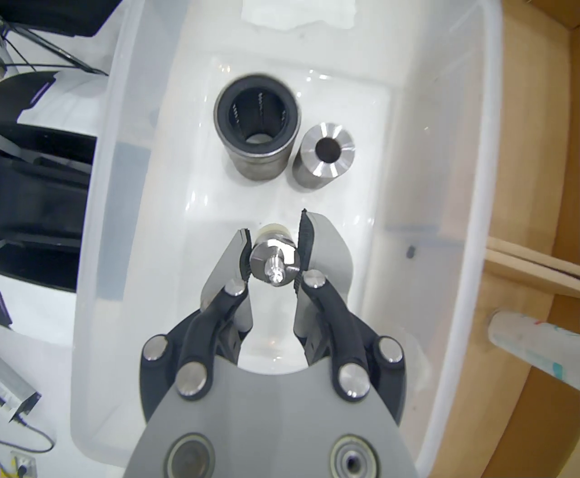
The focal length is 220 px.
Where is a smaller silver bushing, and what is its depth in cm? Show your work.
Location: (324, 155)
Endpoints: (307, 131), (335, 178)
Apparent span = √((335 - 307)² + (178 - 131)²) = 55 px
Actual span ≈ 3.7 cm
Depth = focal length × actual span / apparent span = 220 × 3.7 / 55 = 14.8 cm
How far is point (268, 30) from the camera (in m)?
0.162
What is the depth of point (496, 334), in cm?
19.8
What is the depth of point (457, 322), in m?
0.108
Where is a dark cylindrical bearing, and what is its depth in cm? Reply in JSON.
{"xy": [257, 131], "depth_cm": 18.2}
